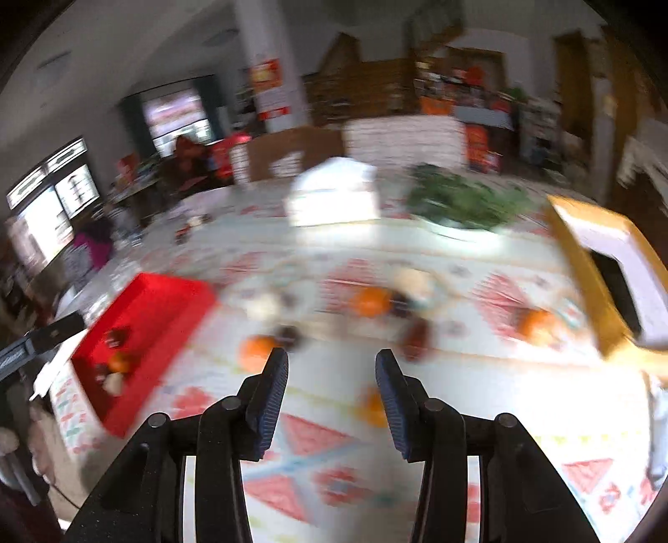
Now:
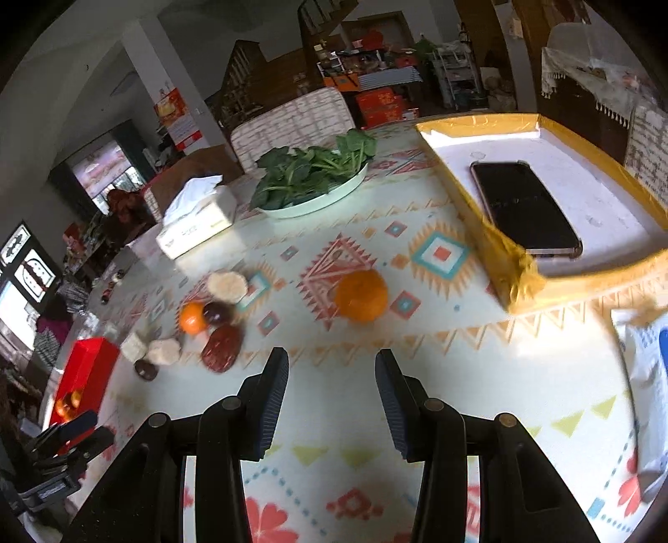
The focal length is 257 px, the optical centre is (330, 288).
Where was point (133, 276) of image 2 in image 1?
[227, 228]
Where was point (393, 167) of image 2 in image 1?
[526, 225]
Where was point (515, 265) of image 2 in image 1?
[620, 334]
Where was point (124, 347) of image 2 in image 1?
[253, 306]
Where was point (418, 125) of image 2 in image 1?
[549, 197]
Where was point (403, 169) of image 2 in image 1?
[534, 231]
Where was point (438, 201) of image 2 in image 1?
[564, 270]
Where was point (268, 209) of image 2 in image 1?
[428, 220]
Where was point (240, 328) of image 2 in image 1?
[426, 325]
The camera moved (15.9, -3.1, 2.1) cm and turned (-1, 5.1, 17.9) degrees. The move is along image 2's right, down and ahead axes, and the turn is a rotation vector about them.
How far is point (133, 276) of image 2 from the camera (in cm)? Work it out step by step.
Same point in image 1: (227, 228)
Lens distortion: too large to triangulate
Depth by eye ≈ 48.4 cm
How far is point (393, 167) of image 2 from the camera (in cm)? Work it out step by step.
Same point in image 1: (526, 225)
Lens distortion: too large to triangulate
Depth by eye ≈ 32.6 cm
